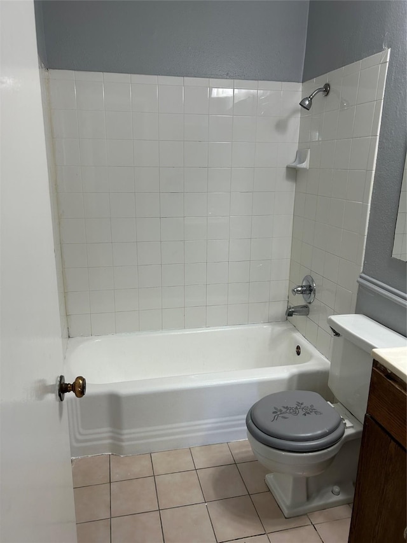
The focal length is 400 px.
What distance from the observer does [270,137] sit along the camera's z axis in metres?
2.43

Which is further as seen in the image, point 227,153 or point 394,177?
point 227,153

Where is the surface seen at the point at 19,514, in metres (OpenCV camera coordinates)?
(-0.28, 0.37, 0.61)

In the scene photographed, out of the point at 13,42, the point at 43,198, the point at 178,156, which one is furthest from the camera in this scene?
the point at 178,156

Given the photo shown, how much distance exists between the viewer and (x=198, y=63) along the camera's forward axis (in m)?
2.25

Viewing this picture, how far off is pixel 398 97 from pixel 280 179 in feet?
3.15

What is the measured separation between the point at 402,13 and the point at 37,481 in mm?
1950

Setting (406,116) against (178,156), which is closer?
(406,116)

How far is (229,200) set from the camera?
247 cm

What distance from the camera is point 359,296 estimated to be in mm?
1883

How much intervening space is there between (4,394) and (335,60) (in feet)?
7.01

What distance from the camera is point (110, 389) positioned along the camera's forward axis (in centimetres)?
196

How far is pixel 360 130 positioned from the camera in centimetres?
183

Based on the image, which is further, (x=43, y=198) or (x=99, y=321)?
(x=99, y=321)

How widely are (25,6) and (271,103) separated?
1.87 meters

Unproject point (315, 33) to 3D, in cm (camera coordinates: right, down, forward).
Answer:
(62, -132, 221)

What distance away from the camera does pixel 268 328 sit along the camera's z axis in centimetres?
267

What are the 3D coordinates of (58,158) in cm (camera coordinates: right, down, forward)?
(-81, -63, 223)

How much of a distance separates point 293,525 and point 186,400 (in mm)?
717

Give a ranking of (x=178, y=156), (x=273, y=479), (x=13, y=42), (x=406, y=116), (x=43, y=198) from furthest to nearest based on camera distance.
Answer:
(x=178, y=156)
(x=273, y=479)
(x=406, y=116)
(x=43, y=198)
(x=13, y=42)

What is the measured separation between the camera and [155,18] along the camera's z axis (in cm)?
215

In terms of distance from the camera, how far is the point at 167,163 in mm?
2344

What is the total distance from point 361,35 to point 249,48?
0.69 meters
